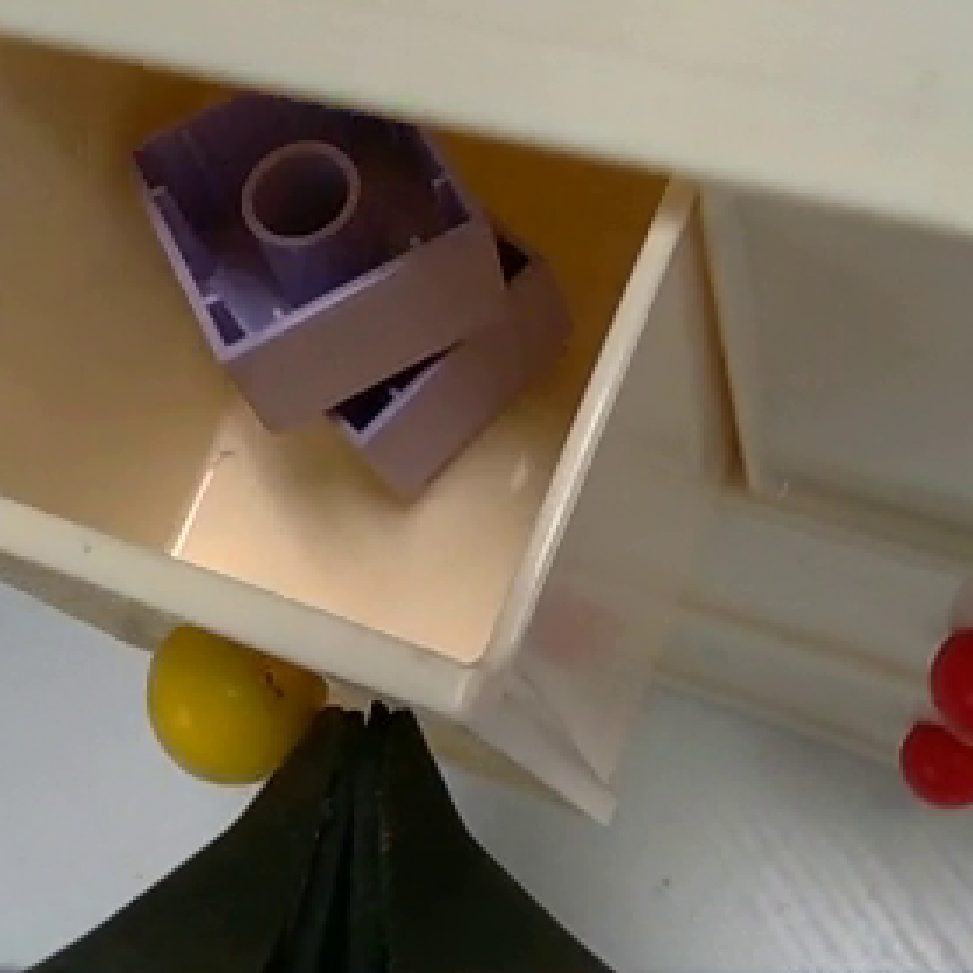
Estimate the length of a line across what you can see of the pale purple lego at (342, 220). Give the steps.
Physical span ≈ 3.1 cm
Opposite edges: (190, 300), (445, 167)
Span in the image = √((445 - 190)² + (300 - 167)²) = 288 px
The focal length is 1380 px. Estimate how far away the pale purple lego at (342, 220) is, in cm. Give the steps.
Distance = focal length × physical span / span in the image = 1380 × 3.1 / 288 = 14.9 cm
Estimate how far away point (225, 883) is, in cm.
9.6
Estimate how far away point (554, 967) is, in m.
0.083
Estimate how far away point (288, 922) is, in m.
0.089
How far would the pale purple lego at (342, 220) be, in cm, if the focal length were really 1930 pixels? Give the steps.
Distance = focal length × physical span / span in the image = 1930 × 3.1 / 288 = 20.8 cm
